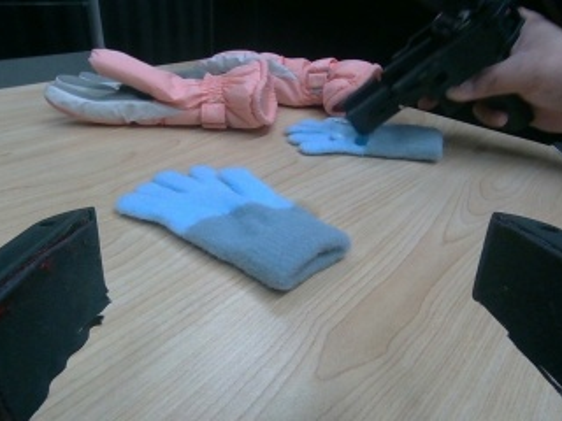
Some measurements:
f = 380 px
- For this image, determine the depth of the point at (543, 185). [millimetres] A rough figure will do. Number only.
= 315
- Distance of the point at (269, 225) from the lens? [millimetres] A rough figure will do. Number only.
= 206
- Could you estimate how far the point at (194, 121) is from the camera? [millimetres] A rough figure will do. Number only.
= 343
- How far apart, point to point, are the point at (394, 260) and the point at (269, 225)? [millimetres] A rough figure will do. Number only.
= 71
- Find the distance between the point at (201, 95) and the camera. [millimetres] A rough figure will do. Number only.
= 333
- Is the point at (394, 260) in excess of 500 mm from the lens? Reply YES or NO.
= NO
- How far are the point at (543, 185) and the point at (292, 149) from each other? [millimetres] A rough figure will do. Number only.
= 200
